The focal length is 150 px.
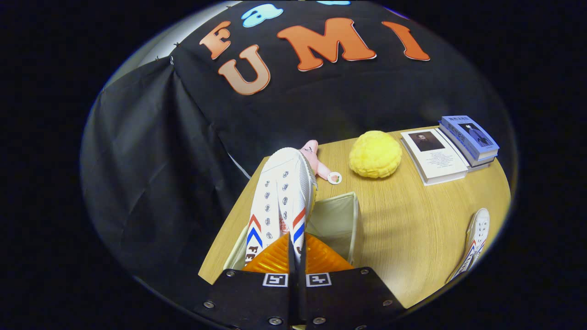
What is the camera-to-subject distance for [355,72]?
1.541ft

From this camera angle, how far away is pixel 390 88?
46.6cm

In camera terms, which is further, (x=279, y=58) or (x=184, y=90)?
(x=184, y=90)

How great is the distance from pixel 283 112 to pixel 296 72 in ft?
0.82

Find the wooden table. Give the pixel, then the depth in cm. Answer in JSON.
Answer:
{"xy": [412, 229], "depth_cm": 23.4}

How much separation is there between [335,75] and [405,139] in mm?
415

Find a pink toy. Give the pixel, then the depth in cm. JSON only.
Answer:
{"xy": [316, 160], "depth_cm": 49.5}

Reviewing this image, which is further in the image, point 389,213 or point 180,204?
point 180,204

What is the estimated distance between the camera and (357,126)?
65.9 centimetres

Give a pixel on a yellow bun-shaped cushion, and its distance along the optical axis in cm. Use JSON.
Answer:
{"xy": [375, 153], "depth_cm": 35.0}

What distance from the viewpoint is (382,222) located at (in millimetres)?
288

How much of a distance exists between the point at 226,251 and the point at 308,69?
34.56 inches

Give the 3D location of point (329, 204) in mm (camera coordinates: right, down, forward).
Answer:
(52, 62, 237)

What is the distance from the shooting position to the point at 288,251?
0.344 ft

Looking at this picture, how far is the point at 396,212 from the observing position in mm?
290

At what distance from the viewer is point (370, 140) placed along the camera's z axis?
1.251ft

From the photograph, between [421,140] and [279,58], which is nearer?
[421,140]

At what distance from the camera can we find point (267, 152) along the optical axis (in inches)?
37.06

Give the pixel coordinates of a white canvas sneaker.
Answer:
(282,197)

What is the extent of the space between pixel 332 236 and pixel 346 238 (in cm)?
3.4

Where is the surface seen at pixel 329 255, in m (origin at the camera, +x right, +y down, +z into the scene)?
(0.024, 0.073, 0.095)

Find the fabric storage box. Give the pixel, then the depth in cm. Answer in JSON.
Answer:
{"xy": [341, 220], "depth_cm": 26.3}
